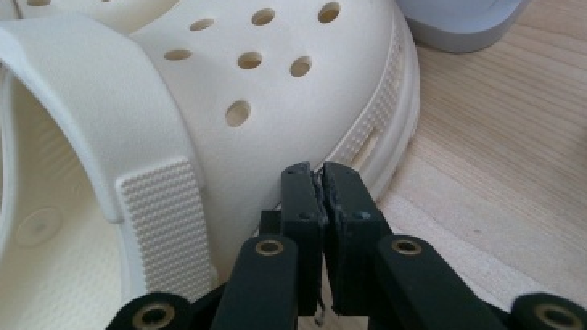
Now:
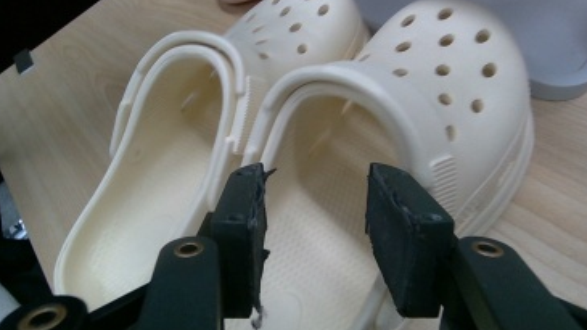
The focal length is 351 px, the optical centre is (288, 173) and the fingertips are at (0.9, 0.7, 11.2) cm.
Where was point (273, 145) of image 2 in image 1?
[11, 152]
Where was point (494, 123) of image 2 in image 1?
[323, 90]
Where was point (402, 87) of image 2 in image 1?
[93, 63]
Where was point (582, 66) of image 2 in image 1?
[494, 5]
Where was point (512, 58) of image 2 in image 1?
out of view
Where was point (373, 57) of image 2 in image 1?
[185, 3]
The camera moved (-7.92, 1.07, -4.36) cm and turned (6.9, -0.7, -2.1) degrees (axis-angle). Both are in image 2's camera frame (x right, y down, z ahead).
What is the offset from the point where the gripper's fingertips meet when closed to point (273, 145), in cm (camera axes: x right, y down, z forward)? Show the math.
In image 1: (11, 152)
Lens distortion: small
Corrected for the turn = (11, 152) rotated by (-6.9, 0.7, 2.1) degrees = (19, 184)
Shift in x = 19 - 273 = -254 px
Pixels from centre = 19 - 288 = -269 px
Depth = (focal length * move right - pixels from centre * move ahead) / shift = (351 * (-7.92) - (-269) * (-4.36)) / (-254) = (-2779.92 - 1172.84) / (-254) = -3952.76 / (-254) = 15.6 cm
Right of the camera = (x - centre x) * depth / focal length = (273 - 288) * 15.6 / 351 = -0.7 cm
Down from the camera = (y - centre y) * depth / focal length = (145 - 173) * 15.6 / 351 = -1.2 cm
From the fingertips = (right, down, depth) - fingertips = (-0.7, -1.2, 15.6) - (0.9, 0.7, 11.2) = (-1.6, -1.9, 4.4) cm
Between the fingers? no
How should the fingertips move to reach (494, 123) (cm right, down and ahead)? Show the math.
In image 1: (323, 90)
Lens distortion: small
Corrected for the turn = (323, 90) rotated by (-6.9, 0.7, 2.1) degrees = (329, 135)
Shift in x = 329 - 494 = -165 px
Pixels from centre = 329 - 288 = 41 px
Depth = (focal length * move right - pixels from centre * move ahead) / shift = (351 * (-7.92) - 41 * (-4.36)) / (-165) = (-2779.92 - (-178.76)) / (-165) = -2601.16 / (-165) = 15.8 cm
Right of the camera = (x - centre x) * depth / focal length = (494 - 288) * 15.8 / 351 = 9.3 cm
Down from the camera = (y - centre y) * depth / focal length = (123 - 173) * 15.8 / 351 = -2.3 cm
From the fingertips = (right, down, depth) - fingertips = (9.3, -2.3, 15.8) - (0.9, 0.7, 11.2) = (8.4, -3.0, 4.6) cm
Between the fingers? no
